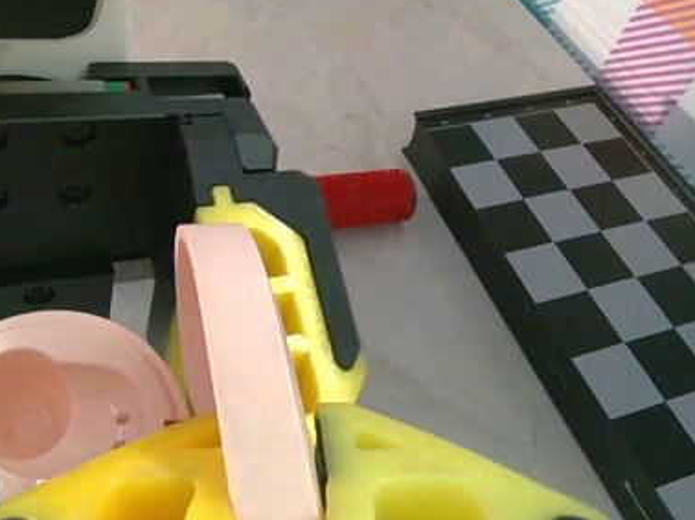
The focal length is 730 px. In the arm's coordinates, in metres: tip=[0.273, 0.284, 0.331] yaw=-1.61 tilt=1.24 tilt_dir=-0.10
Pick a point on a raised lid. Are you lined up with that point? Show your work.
Raised lid: at (250, 408)
Where the gripper would land if lowered straight down: (289, 443)
Offset right in the image ≈ -0.008 m
Offset up in the image ≈ -0.007 m (measured parallel to the ground, though from here the point appears above the landing spot)
Image right, in the arm's axes = (cos(yaw), sin(yaw)) = (cos(-1.61), sin(-1.61)) = (-0.039, -0.999)
Image up, in the arm's axes = (-sin(yaw), cos(yaw)) = (0.999, -0.039)
Move = offset right × image right + offset up × image up = -0.008 × (-0.039, -0.999) + (-0.007) × (0.999, -0.039) = (-0.007, 0.008) m
Goal = tip + move = (0.273, 0.284) + (-0.007, 0.008) = (0.266, 0.292) m
Length of the move = √((-0.007)² + 0.008²) = 0.011 m
Lined up (within 0.02 m)? 0.011 < 0.02, so yes
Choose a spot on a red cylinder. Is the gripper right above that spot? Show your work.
Red cylinder: at (361, 197)
Where the gripper would land if lowered straight down: (289, 443)
Offset right in the image ≈ 0.099 m
Offset up in the image ≈ 0.304 m
Image right, in the arm's axes = (cos(yaw), sin(yaw)) = (cos(-1.61), sin(-1.61)) = (-0.039, -0.999)
Image up, in the arm's axes = (-sin(yaw), cos(yaw)) = (0.999, -0.039)
Move = offset right × image right + offset up × image up = 0.099 × (-0.039, -0.999) + 0.304 × (0.999, -0.039) = (0.300, -0.111) m
Goal = tip + move = (0.273, 0.284) + (0.300, -0.111) = (0.573, 0.173) m
Length of the move = √(0.300² + (-0.111)²) = 0.320 m
Lined up (within 0.02 m)? 0.320 ≥ 0.02, so no
